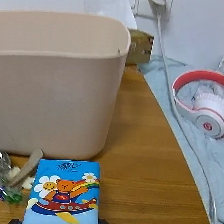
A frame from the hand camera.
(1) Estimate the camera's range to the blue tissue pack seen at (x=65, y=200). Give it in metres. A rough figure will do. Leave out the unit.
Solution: 0.14
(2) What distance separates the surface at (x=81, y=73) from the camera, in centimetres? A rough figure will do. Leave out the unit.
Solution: 19
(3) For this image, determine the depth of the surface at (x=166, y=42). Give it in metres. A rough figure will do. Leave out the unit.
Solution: 0.68
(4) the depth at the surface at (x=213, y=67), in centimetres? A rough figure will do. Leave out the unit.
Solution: 73
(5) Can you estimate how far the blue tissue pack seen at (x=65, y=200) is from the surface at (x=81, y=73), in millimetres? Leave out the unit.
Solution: 99
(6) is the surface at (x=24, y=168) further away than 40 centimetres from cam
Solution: Nope.
